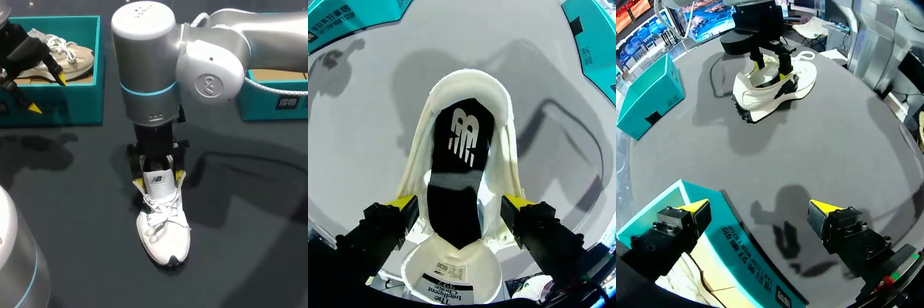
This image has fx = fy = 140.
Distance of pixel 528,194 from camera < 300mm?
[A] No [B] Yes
[B]
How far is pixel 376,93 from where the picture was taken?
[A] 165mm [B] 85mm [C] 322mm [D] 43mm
[A]
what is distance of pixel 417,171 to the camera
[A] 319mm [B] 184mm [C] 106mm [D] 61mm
[C]
